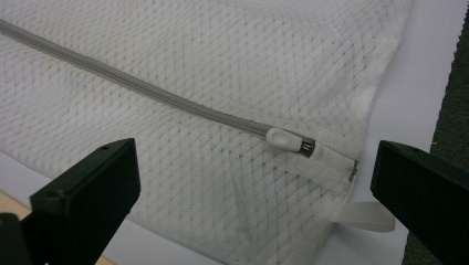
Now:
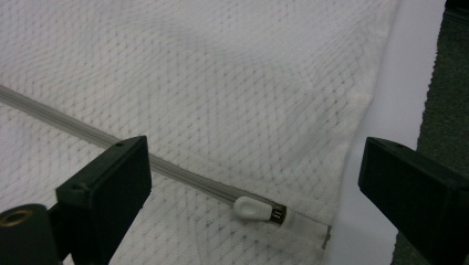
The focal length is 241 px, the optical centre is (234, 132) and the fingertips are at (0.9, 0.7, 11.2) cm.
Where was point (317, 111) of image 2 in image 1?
[344, 56]
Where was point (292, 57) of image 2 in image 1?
[319, 12]
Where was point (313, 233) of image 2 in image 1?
[340, 165]
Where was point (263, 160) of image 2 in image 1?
[292, 103]
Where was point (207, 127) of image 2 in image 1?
[238, 74]
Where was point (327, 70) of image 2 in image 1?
[355, 18]
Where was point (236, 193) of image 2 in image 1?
[266, 129]
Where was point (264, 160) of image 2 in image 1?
[293, 103]
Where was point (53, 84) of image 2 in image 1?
[96, 38]
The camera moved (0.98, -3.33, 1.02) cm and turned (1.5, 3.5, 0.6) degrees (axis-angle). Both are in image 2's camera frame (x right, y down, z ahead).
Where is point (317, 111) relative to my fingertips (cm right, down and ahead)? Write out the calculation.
Match in image 1: (344, 56)
Lens distortion: small
Without the rotation = (344, 56) rotated by (-1.5, -3.5, -0.6) degrees = (325, 64)
Disparity in y = 64 − 111 = -47 px
Pixels from centre = 64 − 132 = -68 px
Depth = (focal length × move down − pixels from centre × move ahead) / disparity = (241 × (-3.33) − (-68) × 1.02) / (-47) = (-802.53 − (-69.36)) / (-47) = -733.17 / (-47) = 15.6 cm
Right of the camera = (x − centre x) × depth / focal length = (317 − 234) × 15.6 / 241 = 5.4 cm
Down from the camera = (y − centre y) × depth / focal length = (111 − 132) × 15.6 / 241 = -1.4 cm
Offset = (right, down, depth) − fingertips = (5.4, -1.4, 15.6) − (0.9, 0.7, 11.2) = (4.5, -2.1, 4.4) cm
Would the fingertips close on that exact spot? no
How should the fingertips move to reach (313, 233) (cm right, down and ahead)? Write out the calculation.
Match in image 1: (340, 165)
Lens distortion: small
Without the rotation = (340, 165) rotated by (-1.5, -3.5, -0.6) degrees = (324, 170)
Disparity in y = 170 − 233 = -63 px
Pixels from centre = 170 − 132 = 38 px
Depth = (focal length × move down − pixels from centre × move ahead) / disparity = (241 × (-3.33) − 38 × 1.02) / (-63) = (-802.53 − 38.76) / (-63) = -841.29 / (-63) = 13.4 cm
Right of the camera = (x − centre x) × depth / focal length = (313 − 234) × 13.4 / 241 = 4.4 cm
Down from the camera = (y − centre y) × depth / focal length = (233 − 132) × 13.4 / 241 = 5.6 cm
Offset = (right, down, depth) − fingertips = (4.4, 5.6, 13.4) − (0.9, 0.7, 11.2) = (3.5, 4.9, 2.2) cm
Would the fingertips close on that exact spot? no
